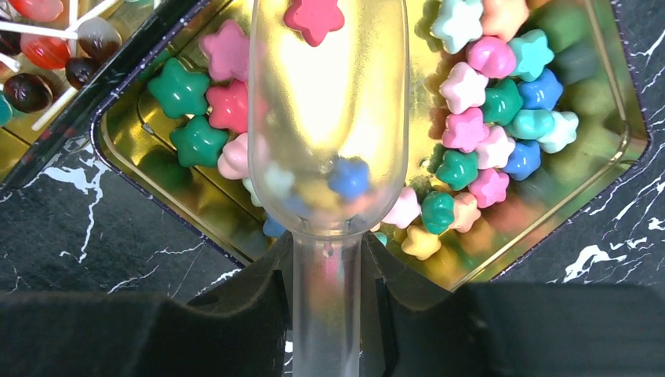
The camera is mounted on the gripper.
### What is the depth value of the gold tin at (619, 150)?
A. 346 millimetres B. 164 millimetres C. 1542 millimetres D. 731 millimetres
B

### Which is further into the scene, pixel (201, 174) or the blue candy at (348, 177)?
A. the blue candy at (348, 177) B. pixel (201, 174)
B

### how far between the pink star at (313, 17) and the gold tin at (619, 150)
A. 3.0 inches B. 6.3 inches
B

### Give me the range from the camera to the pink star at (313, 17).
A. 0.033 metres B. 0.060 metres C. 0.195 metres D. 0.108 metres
D

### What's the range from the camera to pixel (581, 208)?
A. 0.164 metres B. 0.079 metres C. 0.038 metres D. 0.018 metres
A

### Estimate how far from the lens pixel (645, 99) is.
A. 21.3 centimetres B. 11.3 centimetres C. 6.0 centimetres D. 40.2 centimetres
A

